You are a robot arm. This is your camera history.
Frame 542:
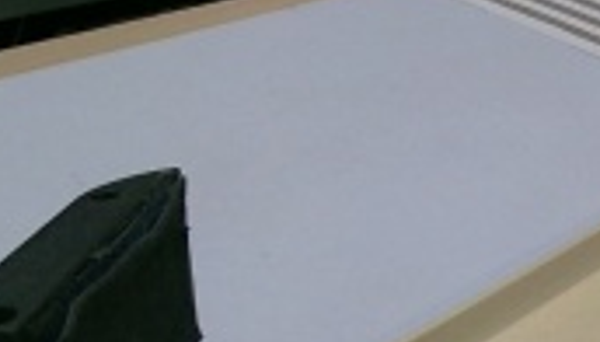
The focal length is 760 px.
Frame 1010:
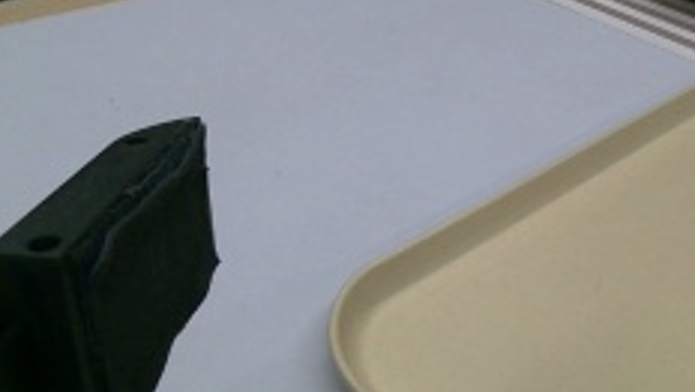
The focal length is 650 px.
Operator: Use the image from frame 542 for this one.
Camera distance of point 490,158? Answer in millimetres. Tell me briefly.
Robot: Close to 339 mm.
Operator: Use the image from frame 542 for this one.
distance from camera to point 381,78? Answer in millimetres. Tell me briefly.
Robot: 420 mm, roughly.
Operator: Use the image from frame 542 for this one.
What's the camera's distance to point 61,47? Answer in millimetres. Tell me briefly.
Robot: 497 mm or so.
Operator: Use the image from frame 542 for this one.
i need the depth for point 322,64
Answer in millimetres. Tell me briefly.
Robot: Around 444 mm.
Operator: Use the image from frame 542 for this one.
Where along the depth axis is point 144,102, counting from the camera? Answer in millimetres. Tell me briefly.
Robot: Its depth is about 417 mm.
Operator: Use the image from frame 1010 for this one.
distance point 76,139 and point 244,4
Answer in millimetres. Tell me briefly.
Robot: Somewhere around 166 mm.
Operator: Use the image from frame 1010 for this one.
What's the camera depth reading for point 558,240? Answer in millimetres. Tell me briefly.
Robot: I'd estimate 243 mm.
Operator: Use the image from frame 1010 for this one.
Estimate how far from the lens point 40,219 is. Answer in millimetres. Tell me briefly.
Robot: About 75 mm.
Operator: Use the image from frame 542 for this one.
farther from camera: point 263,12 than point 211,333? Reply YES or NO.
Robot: YES
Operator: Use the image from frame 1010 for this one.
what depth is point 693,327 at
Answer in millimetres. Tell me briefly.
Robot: It's about 208 mm away.
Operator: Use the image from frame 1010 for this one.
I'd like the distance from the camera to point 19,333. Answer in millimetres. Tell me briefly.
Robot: Depth: 72 mm.
